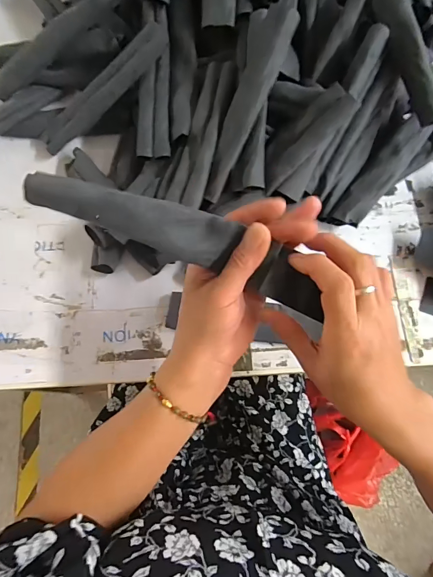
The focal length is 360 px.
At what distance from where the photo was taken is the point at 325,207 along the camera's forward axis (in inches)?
16.87

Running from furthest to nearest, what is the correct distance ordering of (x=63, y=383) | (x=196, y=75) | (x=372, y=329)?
1. (x=196, y=75)
2. (x=63, y=383)
3. (x=372, y=329)

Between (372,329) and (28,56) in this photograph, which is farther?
(28,56)

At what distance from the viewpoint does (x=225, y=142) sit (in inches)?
14.88

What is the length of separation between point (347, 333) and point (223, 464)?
0.288 m

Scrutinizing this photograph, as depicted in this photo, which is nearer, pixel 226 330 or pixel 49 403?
pixel 226 330

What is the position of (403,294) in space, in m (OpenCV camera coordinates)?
(0.215, 0.007, 0.428)

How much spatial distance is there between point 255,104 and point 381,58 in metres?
0.148

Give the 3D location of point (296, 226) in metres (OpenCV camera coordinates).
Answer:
(0.056, -0.044, 0.260)

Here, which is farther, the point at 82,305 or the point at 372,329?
the point at 82,305

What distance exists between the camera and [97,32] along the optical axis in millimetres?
418

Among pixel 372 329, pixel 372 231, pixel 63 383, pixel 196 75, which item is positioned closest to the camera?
pixel 372 329

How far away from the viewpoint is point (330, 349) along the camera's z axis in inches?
9.98

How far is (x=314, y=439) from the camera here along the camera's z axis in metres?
0.540

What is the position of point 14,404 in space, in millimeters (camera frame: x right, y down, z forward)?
(-621, 356, 1067)

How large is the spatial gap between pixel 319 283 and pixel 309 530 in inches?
8.20

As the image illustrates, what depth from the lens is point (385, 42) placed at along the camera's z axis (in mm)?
381

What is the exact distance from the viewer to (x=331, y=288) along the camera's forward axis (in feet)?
0.789

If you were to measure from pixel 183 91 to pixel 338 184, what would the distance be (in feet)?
0.662

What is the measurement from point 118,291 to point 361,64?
1.122ft

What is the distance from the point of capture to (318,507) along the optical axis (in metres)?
0.455

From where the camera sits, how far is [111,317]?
0.393 meters

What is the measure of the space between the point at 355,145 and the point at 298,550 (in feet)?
1.299
